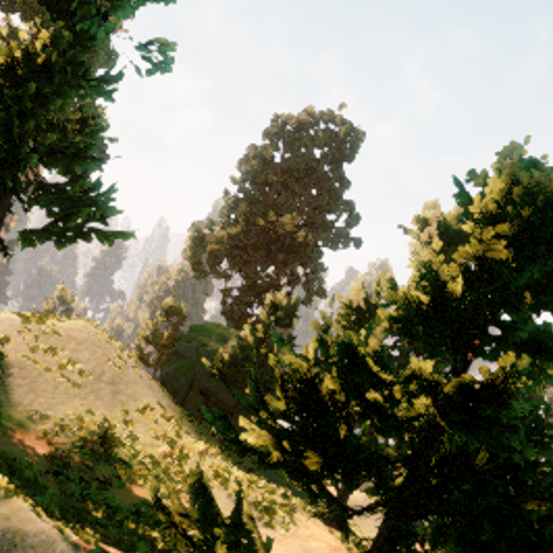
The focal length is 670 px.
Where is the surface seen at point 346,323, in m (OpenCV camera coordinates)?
(2.04, 1.57, 21.51)

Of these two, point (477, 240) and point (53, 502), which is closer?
point (477, 240)

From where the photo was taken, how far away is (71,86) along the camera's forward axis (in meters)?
17.3

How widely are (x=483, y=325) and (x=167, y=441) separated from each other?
15.8 metres

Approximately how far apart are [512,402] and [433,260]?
0.93 metres

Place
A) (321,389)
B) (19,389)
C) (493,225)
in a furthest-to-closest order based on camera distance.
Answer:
(19,389), (493,225), (321,389)

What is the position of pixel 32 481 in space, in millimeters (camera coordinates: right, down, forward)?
(-4960, 4181, 12578)

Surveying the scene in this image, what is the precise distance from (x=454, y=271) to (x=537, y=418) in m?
1.71

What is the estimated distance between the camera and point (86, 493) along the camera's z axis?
1425 centimetres

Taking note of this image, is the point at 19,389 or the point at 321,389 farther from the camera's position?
the point at 19,389

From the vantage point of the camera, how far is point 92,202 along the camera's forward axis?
18.4 metres

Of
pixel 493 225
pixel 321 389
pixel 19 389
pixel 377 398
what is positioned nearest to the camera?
pixel 377 398

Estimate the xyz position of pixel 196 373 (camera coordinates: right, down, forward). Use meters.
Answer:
(-3.39, 4.08, 27.13)

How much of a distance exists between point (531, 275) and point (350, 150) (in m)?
43.6

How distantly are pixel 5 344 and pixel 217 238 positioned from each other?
24752 millimetres

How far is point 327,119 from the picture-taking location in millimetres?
46563

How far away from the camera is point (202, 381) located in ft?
88.6

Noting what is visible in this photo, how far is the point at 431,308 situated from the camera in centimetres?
432

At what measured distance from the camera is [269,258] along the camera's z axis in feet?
142

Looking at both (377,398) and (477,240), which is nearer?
(377,398)

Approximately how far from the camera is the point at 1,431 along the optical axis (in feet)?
50.7

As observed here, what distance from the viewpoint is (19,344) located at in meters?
19.3

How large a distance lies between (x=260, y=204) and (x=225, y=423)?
136ft
